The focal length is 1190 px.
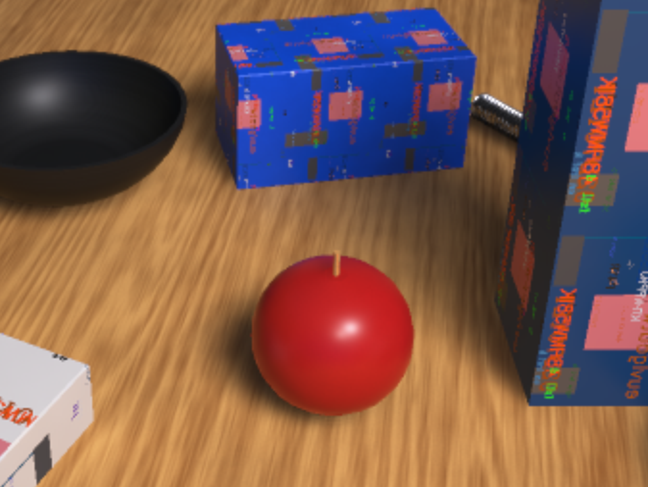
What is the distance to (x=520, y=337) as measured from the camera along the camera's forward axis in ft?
1.631

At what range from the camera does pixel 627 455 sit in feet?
1.533

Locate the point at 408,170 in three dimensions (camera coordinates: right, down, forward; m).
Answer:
(0.044, -0.038, 0.629)

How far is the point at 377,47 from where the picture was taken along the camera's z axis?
23.79 inches

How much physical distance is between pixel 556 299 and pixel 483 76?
0.300 meters

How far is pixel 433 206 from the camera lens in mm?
605

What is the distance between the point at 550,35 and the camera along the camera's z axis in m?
0.445

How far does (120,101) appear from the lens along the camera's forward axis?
2.106ft

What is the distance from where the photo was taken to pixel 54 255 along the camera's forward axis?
0.554 meters

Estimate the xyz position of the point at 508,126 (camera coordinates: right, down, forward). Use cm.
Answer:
(9.9, -6.3, 64.7)

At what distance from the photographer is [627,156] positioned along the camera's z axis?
1.385 ft

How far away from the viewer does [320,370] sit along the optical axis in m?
0.441

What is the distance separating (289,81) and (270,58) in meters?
0.018

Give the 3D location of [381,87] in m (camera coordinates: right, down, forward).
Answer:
(0.029, -0.078, 0.596)
